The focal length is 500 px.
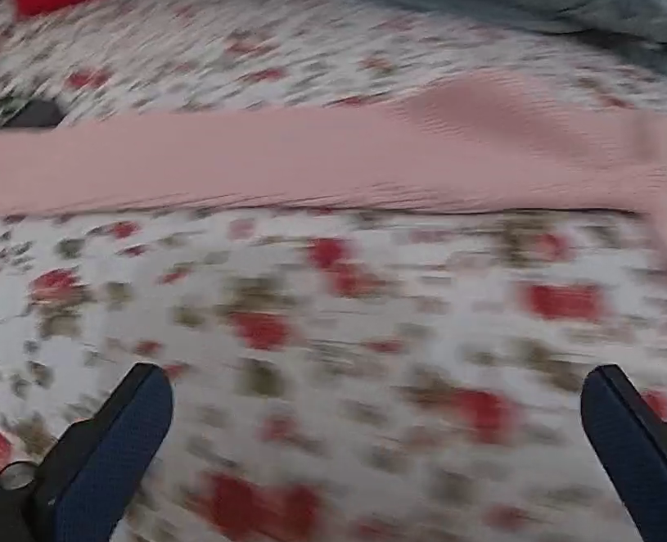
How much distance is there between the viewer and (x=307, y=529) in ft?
0.441

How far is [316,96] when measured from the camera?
0.320 meters

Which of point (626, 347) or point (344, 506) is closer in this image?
point (344, 506)

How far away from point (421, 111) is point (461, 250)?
118 mm

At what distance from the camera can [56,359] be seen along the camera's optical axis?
6.52 inches

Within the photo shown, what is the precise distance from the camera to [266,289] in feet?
0.633

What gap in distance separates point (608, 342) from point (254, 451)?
0.138m

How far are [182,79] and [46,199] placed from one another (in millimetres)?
154

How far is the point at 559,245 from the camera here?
0.704 ft

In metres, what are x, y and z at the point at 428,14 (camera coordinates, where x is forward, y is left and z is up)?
(0.492, -0.100, 0.279)

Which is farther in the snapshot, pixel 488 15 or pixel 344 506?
pixel 488 15

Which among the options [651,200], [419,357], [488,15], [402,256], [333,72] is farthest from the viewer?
[488,15]

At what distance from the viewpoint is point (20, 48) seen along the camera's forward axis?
387 mm

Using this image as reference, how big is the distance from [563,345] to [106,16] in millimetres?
537

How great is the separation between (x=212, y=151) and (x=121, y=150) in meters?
0.053

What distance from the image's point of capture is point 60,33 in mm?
422

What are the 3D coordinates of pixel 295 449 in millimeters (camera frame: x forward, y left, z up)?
(151, 12, -56)

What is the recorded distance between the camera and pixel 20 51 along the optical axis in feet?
1.247

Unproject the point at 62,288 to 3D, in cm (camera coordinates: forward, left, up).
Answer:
(18.8, 11.3, -0.9)

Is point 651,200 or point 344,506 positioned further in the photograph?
point 651,200

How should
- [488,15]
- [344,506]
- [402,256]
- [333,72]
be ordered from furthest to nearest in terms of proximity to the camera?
1. [488,15]
2. [333,72]
3. [402,256]
4. [344,506]

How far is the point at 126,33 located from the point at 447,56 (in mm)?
302

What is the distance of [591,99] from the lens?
1.227 ft
